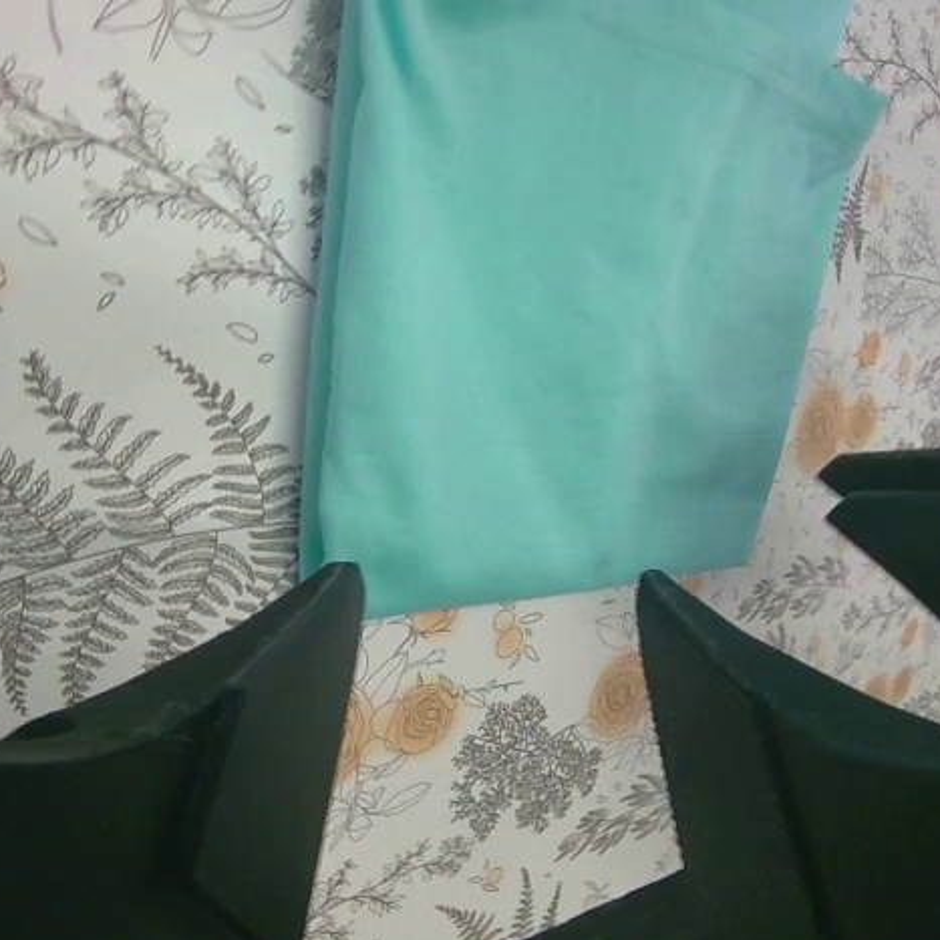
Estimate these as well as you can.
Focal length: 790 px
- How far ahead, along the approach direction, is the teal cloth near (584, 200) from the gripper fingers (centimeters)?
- Roughly 15.3 centimeters ahead of the tips.
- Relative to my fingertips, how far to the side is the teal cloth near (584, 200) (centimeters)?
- My estimate is 2.8 centimeters to the right.
